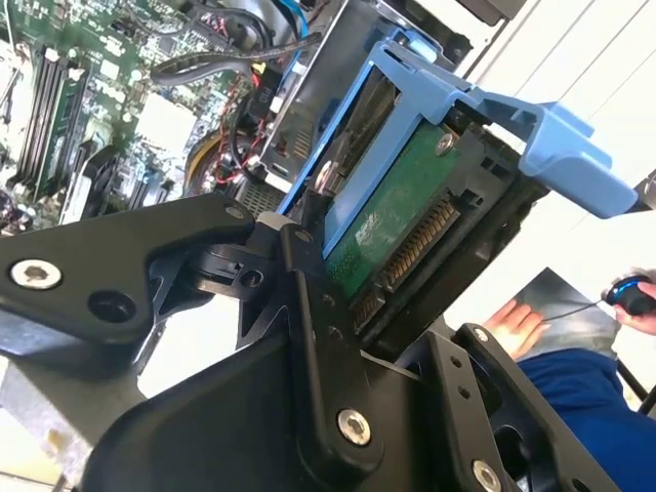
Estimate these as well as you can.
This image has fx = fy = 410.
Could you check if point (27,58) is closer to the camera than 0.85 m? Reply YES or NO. YES.
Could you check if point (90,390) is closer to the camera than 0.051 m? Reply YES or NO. NO.
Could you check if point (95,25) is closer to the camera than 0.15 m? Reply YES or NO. NO.
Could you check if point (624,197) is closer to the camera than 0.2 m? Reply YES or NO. YES.
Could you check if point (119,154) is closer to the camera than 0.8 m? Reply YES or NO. YES.
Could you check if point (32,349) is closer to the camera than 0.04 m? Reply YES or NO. NO.
